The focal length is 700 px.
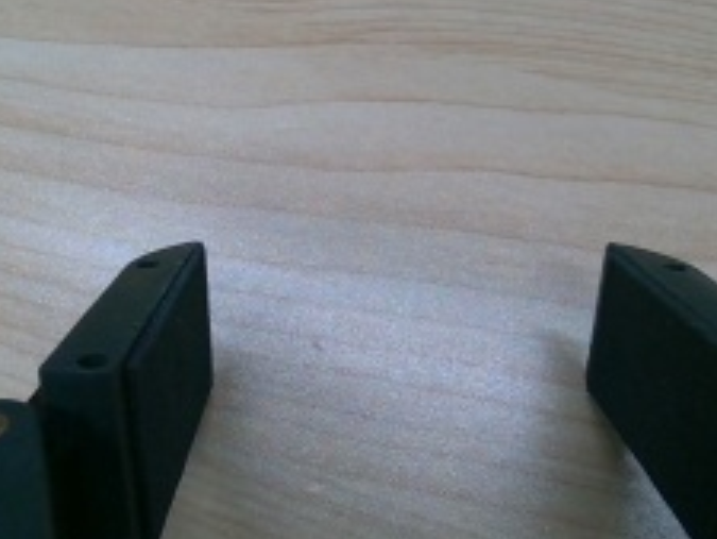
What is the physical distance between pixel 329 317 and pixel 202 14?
7.6cm

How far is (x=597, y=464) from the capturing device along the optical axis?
104 mm

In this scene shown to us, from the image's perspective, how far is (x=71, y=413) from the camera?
0.064m

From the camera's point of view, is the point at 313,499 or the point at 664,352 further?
the point at 313,499

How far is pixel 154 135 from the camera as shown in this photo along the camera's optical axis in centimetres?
13.1

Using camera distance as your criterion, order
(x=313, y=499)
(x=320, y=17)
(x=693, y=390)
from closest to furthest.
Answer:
(x=693, y=390), (x=313, y=499), (x=320, y=17)

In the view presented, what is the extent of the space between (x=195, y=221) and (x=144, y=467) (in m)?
0.062

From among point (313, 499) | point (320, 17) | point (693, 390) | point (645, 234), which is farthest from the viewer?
point (320, 17)

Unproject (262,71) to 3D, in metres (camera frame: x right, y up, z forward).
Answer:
(-0.019, 0.040, 0.139)

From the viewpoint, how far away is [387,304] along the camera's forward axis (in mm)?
116

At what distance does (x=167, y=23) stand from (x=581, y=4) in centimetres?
8.9

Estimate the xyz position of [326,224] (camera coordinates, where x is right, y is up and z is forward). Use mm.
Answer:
(-6, 8, 123)

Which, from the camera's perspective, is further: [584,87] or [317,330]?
[584,87]

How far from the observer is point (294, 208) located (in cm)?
12.4

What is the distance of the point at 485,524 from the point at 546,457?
0.014m

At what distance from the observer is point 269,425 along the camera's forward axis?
10.5 cm

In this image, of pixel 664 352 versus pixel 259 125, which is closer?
pixel 664 352

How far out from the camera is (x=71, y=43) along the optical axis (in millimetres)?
142

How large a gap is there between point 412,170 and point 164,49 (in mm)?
58

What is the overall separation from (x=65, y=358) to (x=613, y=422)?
0.075 meters

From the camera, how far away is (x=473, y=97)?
0.452 ft

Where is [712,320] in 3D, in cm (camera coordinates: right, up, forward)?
(3.8, -0.5, 7.4)

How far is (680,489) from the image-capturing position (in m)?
0.076
